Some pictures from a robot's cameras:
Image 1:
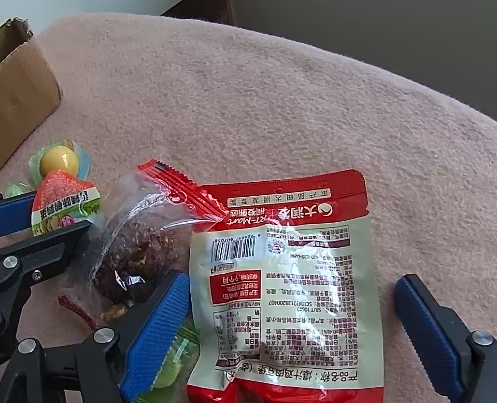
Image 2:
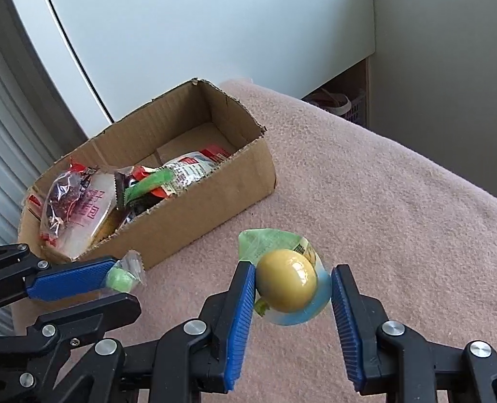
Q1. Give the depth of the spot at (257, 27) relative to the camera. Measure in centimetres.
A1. 43.0 cm

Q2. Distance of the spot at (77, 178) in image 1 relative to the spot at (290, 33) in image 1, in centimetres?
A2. 67.4 cm

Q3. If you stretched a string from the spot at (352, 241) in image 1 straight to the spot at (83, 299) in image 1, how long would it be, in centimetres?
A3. 11.3 cm

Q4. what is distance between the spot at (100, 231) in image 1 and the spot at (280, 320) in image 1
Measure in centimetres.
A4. 7.9 cm

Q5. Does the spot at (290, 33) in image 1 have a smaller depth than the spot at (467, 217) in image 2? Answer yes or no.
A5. No

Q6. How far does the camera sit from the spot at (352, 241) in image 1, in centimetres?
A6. 11.2 cm

